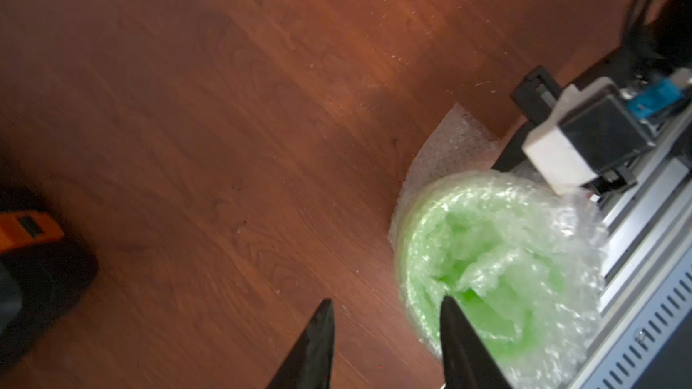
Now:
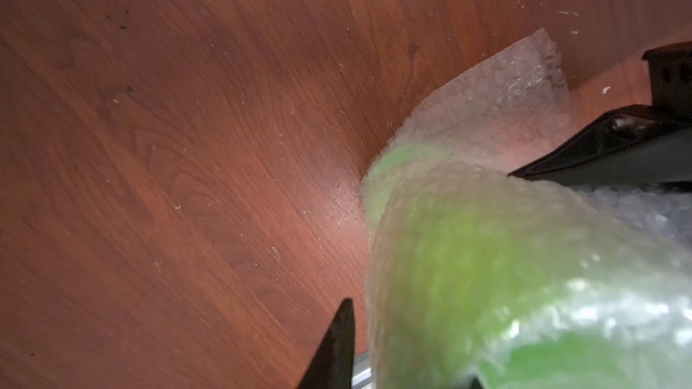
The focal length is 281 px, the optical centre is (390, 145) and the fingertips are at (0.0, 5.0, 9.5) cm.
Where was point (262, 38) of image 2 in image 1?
[309, 167]
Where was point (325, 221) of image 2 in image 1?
[373, 274]
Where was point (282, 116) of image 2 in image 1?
[328, 209]
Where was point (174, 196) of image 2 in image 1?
[275, 284]
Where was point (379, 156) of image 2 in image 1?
[394, 213]
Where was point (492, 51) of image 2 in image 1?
[442, 124]
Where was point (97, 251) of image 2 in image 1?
[233, 339]
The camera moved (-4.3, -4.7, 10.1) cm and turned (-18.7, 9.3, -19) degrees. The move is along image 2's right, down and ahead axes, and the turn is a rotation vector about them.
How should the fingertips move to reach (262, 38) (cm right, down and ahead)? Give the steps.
In image 1: (309, 167)
Lens distortion: small
With the camera's turn undone = (309, 167) rotated by (18.7, -9.3, 19) degrees = (265, 34)
Parallax in y = 34 - 38 = -4 px, too small to triangulate
Depth ≈ 17.9 cm
Right of the camera ≈ -8.2 cm
Down from the camera ≈ -6.4 cm
From the fingertips = (right, down, depth) - fingertips = (-8.2, -6.4, 17.9) - (0.0, 5.0, 9.5) = (-8.2, -11.4, 8.4) cm
Between the fingers? no
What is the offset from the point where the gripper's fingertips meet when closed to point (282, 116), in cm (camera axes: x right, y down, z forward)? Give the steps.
In image 1: (328, 209)
Lens distortion: small, but non-square pixels can throw off triangulation
Depth ≈ 19.4 cm
Right of the camera = (x - centre x) * depth / focal length = (282 - 390) * 19.4 / 281 = -7.5 cm
Down from the camera = (y - centre y) * depth / focal length = (116 - 145) * 19.4 / 281 = -2.0 cm
From the fingertips = (right, down, depth) - fingertips = (-7.5, -2.0, 19.4) - (0.0, 5.0, 9.5) = (-7.5, -7.0, 9.9) cm
Between the fingers? no
